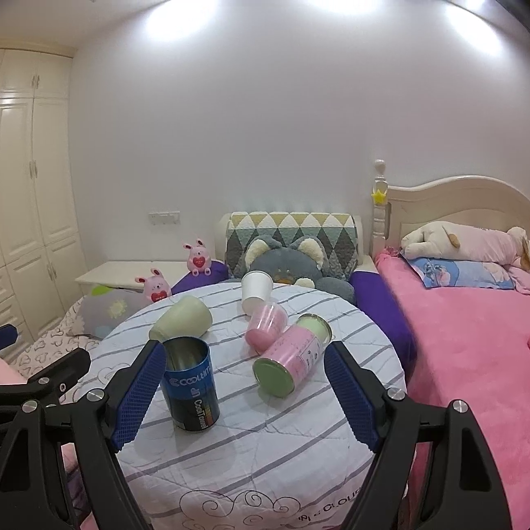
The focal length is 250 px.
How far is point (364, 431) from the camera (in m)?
0.07
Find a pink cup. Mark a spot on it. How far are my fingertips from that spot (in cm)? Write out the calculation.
Where the fingertips would meet: pixel (247, 349), depth ≈ 12.9 cm
Pink cup: pixel (267, 324), depth ≈ 39.5 cm
Forward = object depth − fingertip depth = 39.5 − 12.9 = 26.6 cm
Right of the fingertips ≈ 3.5 cm
Down from the fingertips ≈ 3.5 cm
Distance = √(forward² + right² + down²) = √(26.6² + 3.5² + 3.5²) = 27.1 cm
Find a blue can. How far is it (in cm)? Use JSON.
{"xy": [188, 381], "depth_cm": 23.2}
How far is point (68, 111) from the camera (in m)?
1.35
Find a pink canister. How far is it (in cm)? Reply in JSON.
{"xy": [292, 356], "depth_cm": 30.5}
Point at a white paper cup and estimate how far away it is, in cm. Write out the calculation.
Location: (256, 284)
Edges: (241, 293), (270, 293)
Size in the image = 270 − 241 = 29 px
Physical size ≈ 5.9 cm
Distance from the camera = focal length × physical size / size in the image = 250 × 5.9 / 29 = 50.9 cm
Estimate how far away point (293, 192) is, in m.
1.25
